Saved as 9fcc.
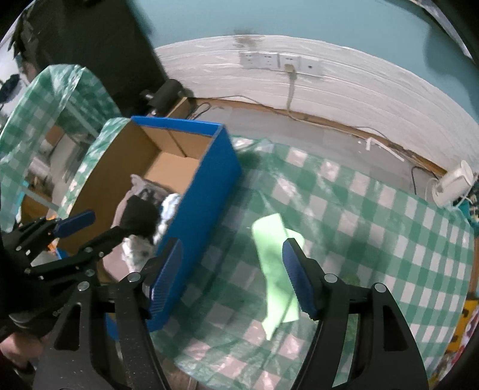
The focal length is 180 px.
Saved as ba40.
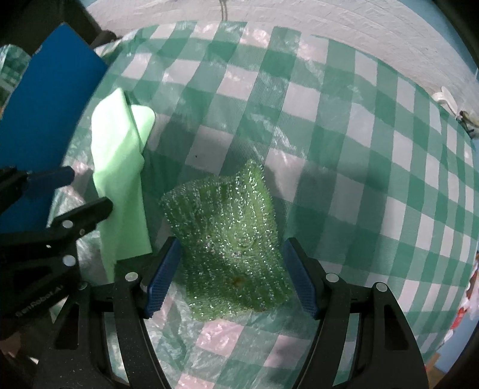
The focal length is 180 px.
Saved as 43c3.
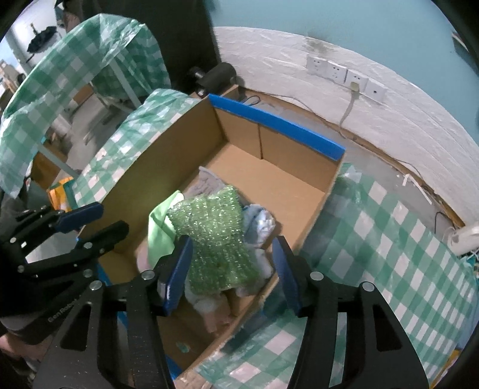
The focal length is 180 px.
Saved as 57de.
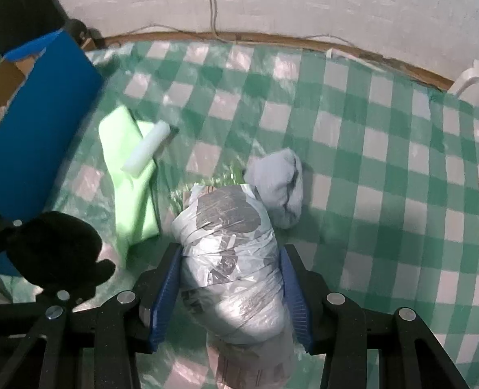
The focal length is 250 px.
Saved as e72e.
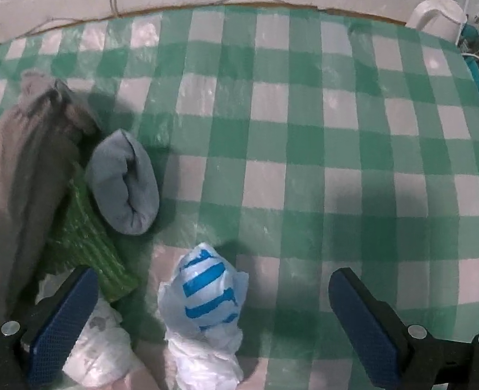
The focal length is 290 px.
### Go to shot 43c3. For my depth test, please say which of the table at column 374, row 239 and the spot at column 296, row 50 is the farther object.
the spot at column 296, row 50

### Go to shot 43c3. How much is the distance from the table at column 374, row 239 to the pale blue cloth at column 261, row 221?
7.4 in

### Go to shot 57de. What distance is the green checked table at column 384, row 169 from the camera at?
9.3 in

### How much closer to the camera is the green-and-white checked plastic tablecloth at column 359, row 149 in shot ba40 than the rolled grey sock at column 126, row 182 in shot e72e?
1.7 in

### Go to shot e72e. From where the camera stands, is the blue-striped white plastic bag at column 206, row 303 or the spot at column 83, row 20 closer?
the blue-striped white plastic bag at column 206, row 303

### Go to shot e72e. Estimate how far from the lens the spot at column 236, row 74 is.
8.7 in

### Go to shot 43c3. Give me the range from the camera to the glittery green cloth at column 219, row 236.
7.0 in

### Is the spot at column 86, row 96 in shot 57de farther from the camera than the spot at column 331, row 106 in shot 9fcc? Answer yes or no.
no

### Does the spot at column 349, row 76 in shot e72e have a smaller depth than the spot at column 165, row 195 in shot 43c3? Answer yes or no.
yes

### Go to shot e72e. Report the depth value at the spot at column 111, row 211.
6.5 in

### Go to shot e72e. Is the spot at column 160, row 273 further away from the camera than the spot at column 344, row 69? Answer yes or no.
no

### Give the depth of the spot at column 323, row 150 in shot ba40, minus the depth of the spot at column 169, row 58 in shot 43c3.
-19.4 in

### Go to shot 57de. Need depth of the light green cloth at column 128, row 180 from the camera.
9.4 in

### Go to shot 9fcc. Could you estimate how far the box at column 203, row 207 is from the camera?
9.1 in

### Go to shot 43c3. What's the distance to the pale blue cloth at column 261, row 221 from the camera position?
8.7 in

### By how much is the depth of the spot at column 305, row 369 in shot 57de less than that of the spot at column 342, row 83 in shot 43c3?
14.1 in

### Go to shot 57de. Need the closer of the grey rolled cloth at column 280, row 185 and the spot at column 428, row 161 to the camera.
the grey rolled cloth at column 280, row 185

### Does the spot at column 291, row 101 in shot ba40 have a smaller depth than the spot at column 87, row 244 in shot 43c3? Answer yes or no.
no

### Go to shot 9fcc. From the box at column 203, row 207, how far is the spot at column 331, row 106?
29.2 in

